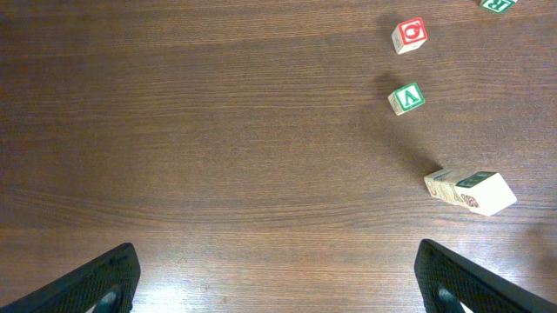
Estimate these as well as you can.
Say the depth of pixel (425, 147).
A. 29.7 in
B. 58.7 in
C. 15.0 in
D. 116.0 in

C

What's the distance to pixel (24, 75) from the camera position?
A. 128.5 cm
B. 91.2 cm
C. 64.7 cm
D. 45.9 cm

D

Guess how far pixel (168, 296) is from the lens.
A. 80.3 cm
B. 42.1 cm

B

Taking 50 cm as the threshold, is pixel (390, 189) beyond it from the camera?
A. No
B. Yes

A

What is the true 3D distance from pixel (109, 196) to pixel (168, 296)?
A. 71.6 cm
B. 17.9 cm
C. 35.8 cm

B

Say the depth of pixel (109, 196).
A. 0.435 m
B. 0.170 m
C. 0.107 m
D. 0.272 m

A

